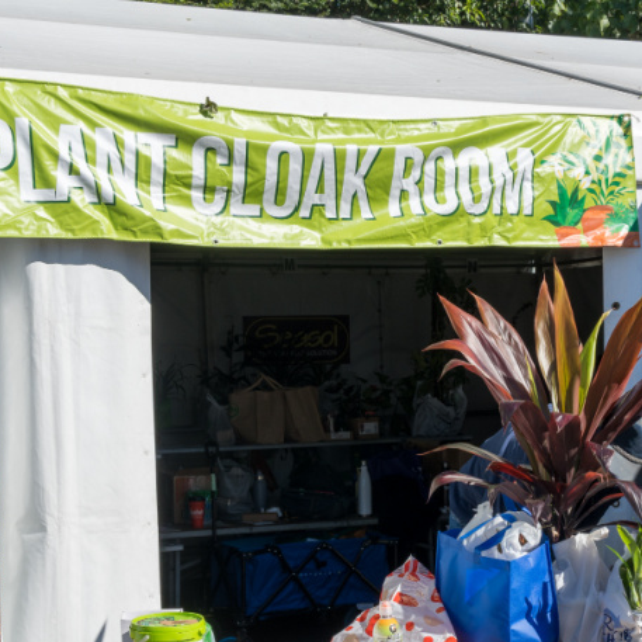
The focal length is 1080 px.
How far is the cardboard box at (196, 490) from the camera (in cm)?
622.7
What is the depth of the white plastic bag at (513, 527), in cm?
289.1
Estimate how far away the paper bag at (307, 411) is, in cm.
699.6
